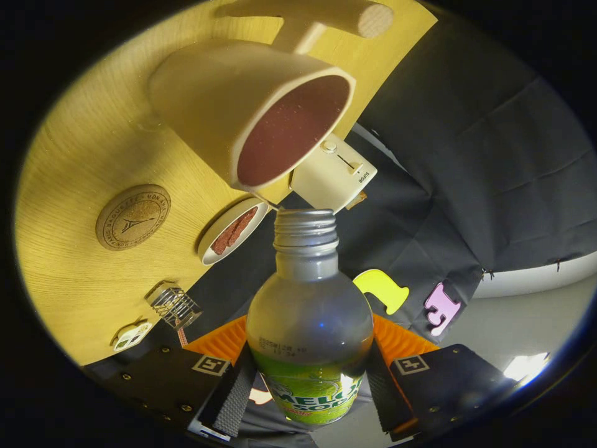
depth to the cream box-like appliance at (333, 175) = 39.3 centimetres.
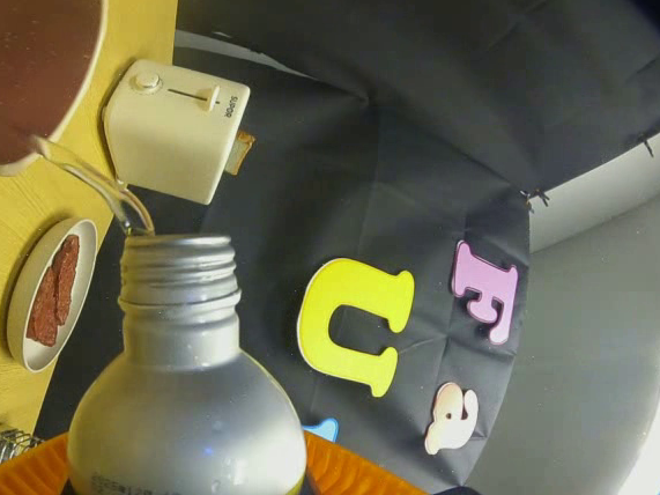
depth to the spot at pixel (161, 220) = 69.8 centimetres.
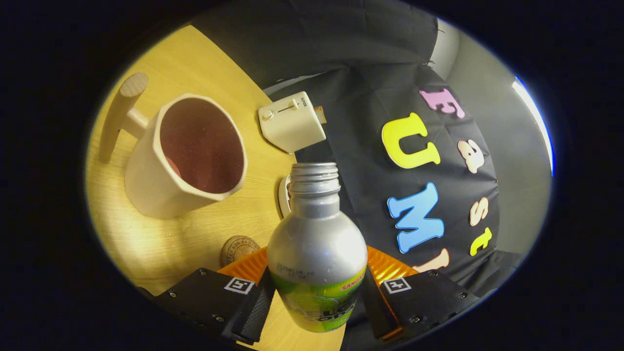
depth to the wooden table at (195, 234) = 11.7 centimetres.
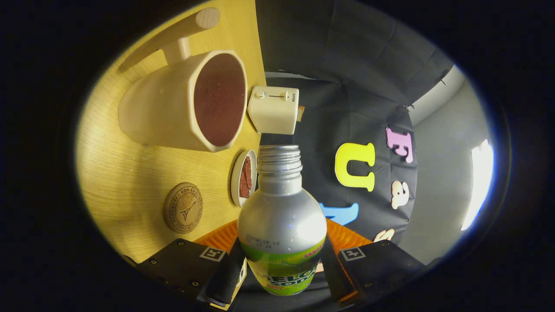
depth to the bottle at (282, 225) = 7.6 centimetres.
